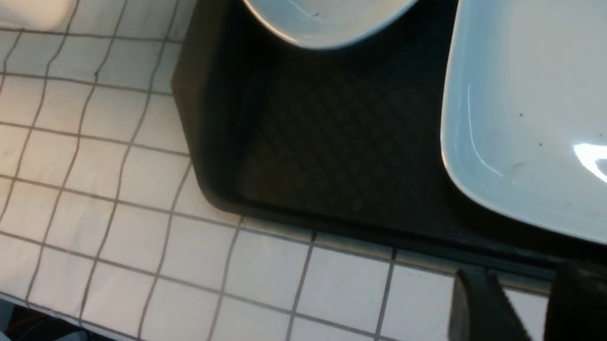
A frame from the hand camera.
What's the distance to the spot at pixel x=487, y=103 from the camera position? ~0.274 m.
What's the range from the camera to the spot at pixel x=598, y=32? ~0.264 m.
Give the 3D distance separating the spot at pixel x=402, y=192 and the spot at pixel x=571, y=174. ~0.086 m.
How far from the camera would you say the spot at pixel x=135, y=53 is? ~0.379 m.
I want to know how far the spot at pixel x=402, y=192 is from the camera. ~0.281 m.
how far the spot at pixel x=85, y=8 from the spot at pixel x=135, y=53 ~0.070 m.
